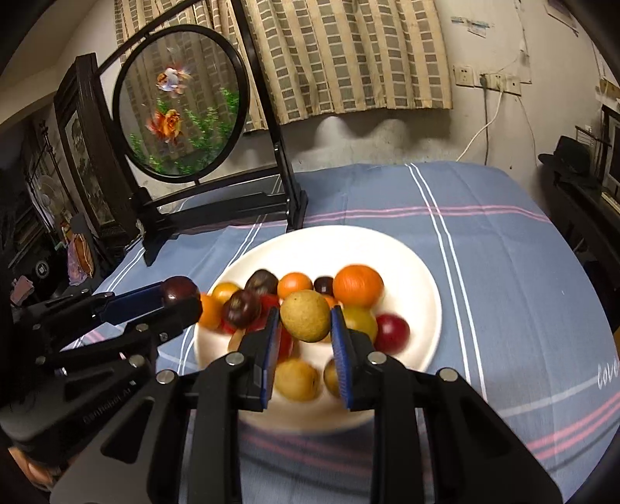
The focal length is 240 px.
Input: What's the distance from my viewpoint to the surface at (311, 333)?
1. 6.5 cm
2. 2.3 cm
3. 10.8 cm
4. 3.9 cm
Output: 3.
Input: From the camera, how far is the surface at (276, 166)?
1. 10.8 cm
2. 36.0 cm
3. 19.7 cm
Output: 2.
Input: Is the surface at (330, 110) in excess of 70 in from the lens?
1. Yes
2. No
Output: 2.
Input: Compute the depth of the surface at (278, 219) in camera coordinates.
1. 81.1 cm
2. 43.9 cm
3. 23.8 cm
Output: 2.
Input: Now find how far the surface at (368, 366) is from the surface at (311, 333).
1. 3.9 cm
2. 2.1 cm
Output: 1.
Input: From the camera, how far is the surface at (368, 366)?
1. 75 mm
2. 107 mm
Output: 1.
